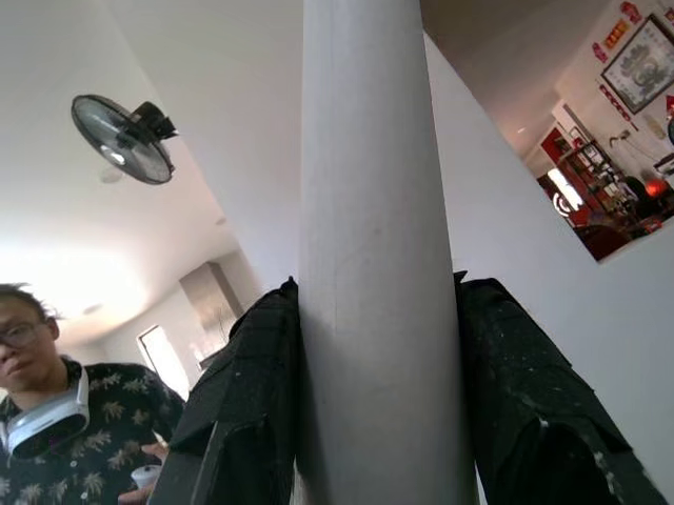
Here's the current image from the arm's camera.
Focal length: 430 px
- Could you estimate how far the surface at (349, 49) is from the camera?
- It's 94 mm away.
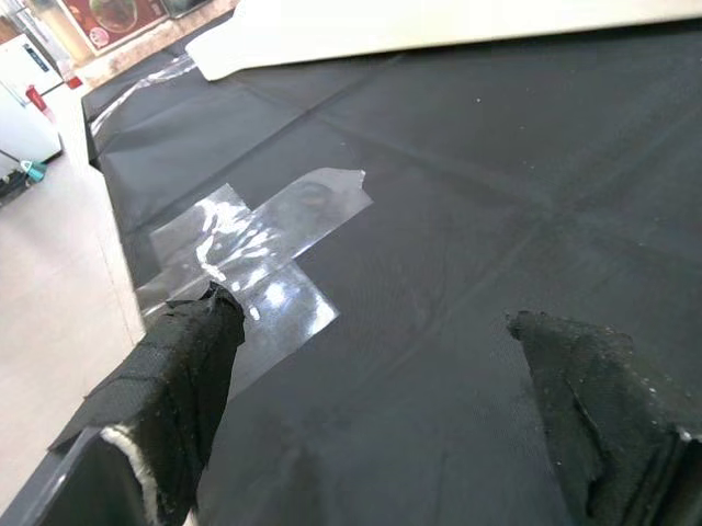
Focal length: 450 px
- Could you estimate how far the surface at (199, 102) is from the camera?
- It's 447 mm away.
